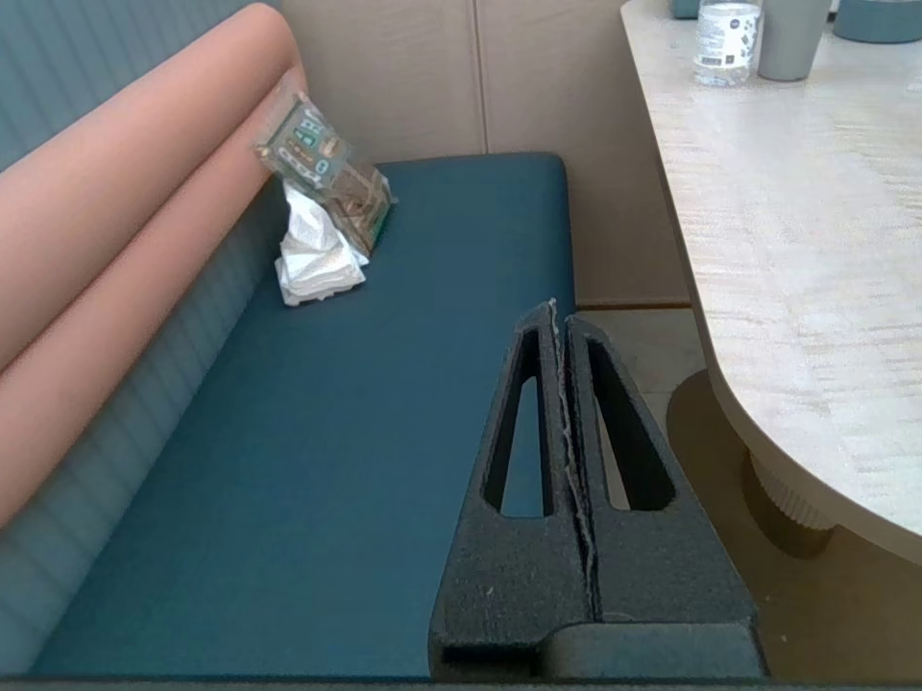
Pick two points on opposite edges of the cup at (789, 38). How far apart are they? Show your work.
True span ≈ 6.7 cm
Opposite edges: (761, 37), (818, 41)
Span in pixels = √((818 - 761)² + (41 - 37)²) = 57 px
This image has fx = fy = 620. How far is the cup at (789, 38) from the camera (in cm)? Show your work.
Depth = focal length · true span / span in pixels = 620 · 6.7 / 57 = 72.9 cm
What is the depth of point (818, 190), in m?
0.55
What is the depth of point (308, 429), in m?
0.82
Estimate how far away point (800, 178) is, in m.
0.57
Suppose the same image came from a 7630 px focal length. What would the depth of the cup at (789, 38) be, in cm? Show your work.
Depth = focal length · true span / span in pixels = 7630 · 6.7 / 57 = 896.9 cm
